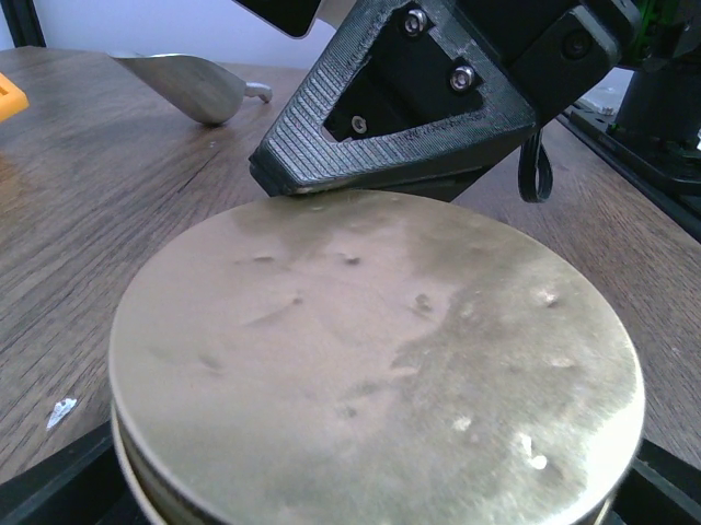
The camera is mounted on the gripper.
Please identify which of the silver metal scoop and the round lid is closest to the gripper fingertips.
Answer: round lid
